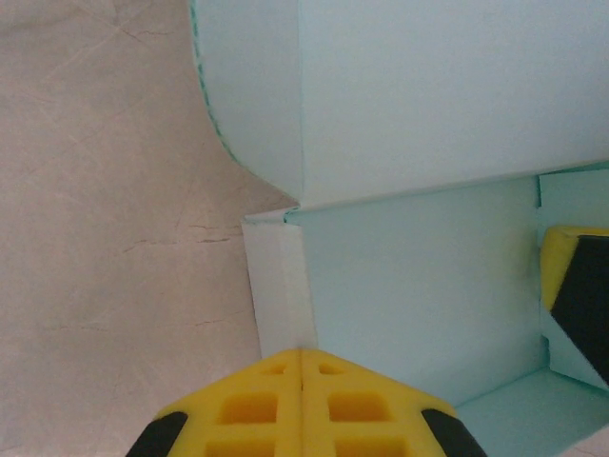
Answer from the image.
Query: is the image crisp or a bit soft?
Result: A bit soft and grainy.
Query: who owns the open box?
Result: Can't tell from the photo.
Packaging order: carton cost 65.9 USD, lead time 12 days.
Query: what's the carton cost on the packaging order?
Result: The carton cost is 65.9 USD.
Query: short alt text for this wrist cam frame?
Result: Yellow gripper over an open pale box
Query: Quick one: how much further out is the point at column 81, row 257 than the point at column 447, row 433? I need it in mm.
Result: 53
